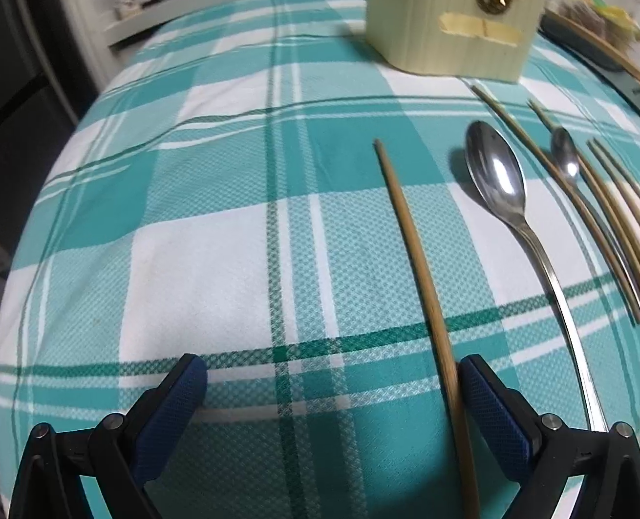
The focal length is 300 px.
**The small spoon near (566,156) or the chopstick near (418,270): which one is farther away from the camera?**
small spoon

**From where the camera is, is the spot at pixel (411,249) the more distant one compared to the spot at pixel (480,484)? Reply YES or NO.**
YES.

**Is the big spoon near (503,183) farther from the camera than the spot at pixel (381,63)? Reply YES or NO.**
NO.

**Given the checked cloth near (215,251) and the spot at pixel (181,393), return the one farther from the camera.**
checked cloth near (215,251)

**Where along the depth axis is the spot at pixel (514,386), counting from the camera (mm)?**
99

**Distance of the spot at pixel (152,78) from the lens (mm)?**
271

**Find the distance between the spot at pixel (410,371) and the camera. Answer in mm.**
107

